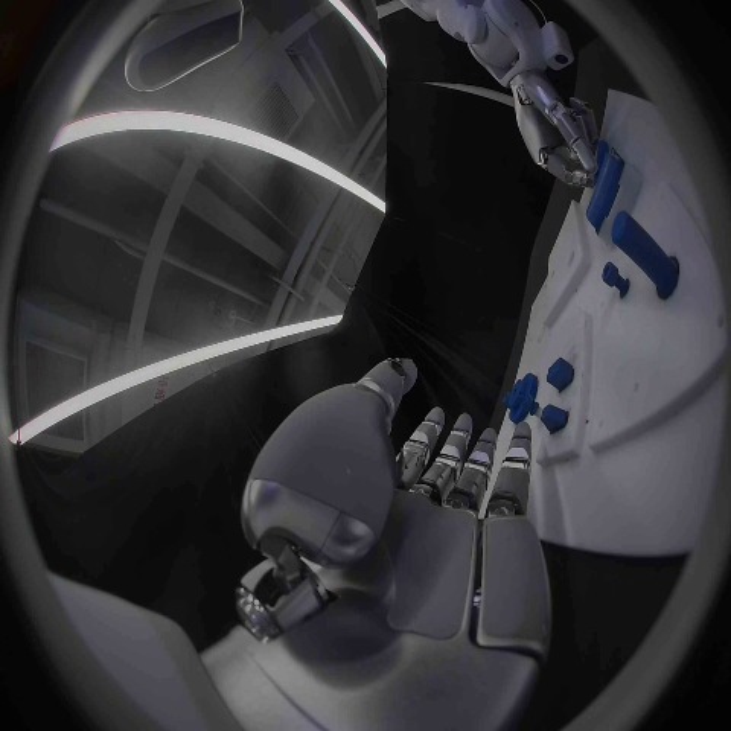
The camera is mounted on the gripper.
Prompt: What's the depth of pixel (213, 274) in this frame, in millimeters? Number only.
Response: 1821

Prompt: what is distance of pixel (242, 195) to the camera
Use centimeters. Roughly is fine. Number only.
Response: 174

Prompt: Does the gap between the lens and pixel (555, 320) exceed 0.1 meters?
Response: yes

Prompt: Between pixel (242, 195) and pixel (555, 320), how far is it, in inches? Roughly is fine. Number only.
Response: 105

